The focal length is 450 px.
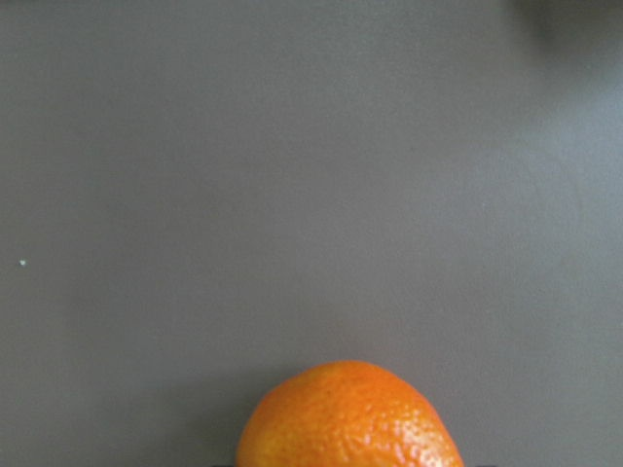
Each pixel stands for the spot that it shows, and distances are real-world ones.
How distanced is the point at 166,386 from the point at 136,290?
3.8cm

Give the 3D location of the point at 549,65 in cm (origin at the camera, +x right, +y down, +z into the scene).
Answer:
(9.8, -6.9, 18.5)

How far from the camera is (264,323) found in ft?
0.569

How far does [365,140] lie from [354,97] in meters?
0.018

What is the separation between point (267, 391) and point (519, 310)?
10.3cm

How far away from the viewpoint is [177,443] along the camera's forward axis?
0.555 feet

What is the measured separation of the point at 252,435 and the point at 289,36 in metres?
0.148

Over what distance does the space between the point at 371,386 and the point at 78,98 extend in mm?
154

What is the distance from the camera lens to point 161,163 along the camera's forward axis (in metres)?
0.176

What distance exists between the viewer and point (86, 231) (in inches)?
6.83

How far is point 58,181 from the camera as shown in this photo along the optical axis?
174mm

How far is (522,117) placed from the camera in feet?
0.601

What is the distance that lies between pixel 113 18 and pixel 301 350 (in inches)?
5.95

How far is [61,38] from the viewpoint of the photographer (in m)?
0.178

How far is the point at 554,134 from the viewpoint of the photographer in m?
0.183

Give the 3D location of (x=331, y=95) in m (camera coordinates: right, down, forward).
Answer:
(0.008, -0.055, 0.181)

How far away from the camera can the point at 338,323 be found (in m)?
0.175

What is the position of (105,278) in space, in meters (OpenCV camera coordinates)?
(-0.079, 0.018, 0.172)
